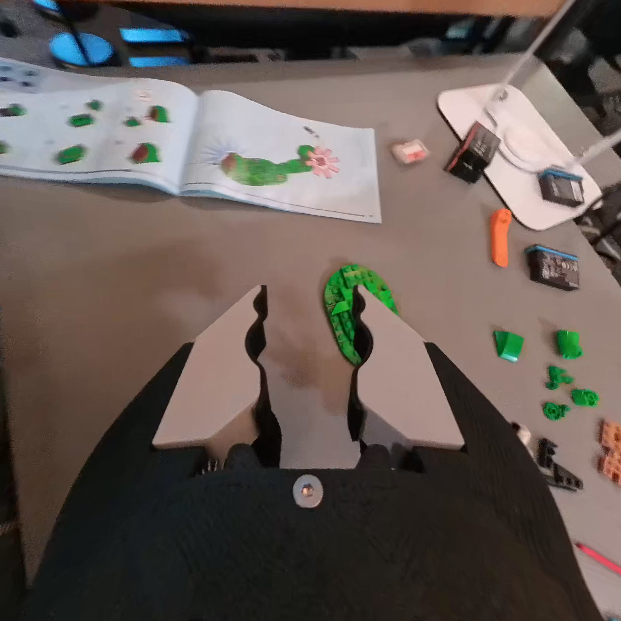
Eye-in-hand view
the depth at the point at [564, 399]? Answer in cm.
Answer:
approximately 24.8cm
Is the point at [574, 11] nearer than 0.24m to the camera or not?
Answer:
no
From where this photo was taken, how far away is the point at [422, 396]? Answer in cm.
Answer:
approximately 7.3cm
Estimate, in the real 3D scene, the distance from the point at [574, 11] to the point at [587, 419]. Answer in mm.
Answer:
approximately 585mm
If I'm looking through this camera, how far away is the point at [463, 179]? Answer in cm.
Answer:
approximately 31.1cm
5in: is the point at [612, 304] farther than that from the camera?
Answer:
yes
